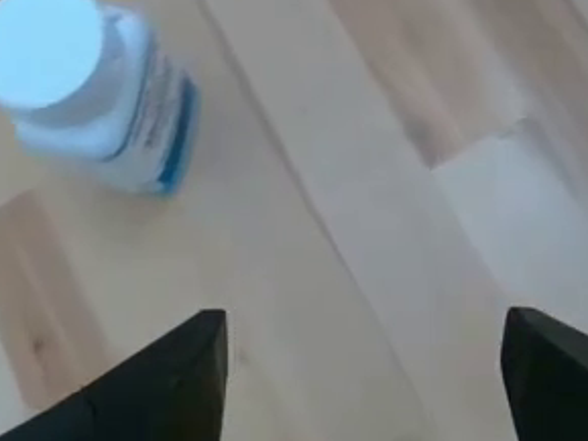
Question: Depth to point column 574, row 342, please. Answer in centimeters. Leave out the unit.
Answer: 8.8

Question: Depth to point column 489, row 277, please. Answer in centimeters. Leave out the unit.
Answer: 23.2

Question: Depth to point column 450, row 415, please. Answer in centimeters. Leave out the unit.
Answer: 22.5

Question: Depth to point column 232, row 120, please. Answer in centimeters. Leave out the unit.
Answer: 26.1

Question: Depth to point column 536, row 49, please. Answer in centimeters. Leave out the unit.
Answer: 24.6

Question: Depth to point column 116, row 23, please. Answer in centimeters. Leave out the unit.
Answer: 20.0

